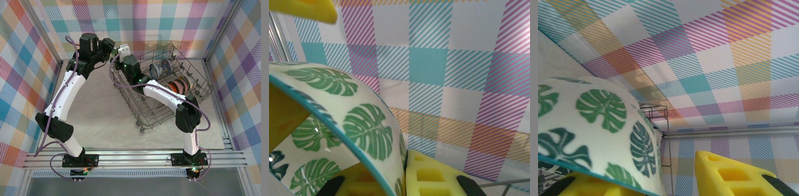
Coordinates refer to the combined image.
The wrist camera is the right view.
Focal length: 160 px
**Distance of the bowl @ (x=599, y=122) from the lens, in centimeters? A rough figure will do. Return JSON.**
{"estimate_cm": 6}

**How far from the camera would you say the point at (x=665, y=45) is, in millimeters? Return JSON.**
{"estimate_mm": 418}

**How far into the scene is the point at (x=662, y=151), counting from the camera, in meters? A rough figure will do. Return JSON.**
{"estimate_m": 0.91}

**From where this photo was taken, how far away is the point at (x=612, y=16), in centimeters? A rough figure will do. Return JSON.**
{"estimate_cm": 37}

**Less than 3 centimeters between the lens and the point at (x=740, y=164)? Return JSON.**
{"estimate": false}

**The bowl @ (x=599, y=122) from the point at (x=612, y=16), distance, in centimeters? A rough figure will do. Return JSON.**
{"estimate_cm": 38}

